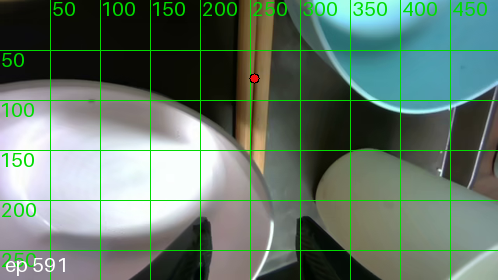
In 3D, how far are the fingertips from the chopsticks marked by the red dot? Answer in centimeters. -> 6.7
